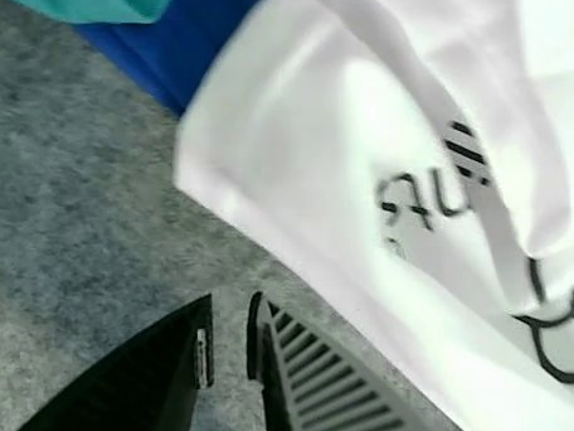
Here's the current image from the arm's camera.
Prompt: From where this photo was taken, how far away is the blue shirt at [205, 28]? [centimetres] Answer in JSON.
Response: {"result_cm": 15.2}

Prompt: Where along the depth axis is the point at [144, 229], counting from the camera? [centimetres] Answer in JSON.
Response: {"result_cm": 17.9}

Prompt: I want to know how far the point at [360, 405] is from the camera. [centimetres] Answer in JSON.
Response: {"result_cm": 9.6}

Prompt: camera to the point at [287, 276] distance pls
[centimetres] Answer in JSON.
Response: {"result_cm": 18.9}

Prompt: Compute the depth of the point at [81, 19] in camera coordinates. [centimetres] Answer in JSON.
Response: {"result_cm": 13.6}

